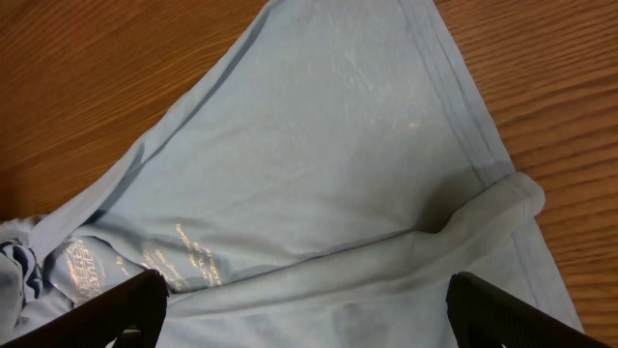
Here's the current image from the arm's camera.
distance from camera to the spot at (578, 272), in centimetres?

20.5 cm

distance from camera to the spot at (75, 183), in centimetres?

34.2 cm

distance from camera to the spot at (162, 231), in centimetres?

30.9 cm

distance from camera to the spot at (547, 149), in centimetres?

20.5 cm

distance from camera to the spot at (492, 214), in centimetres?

21.8 cm

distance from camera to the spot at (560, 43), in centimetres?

19.9 cm

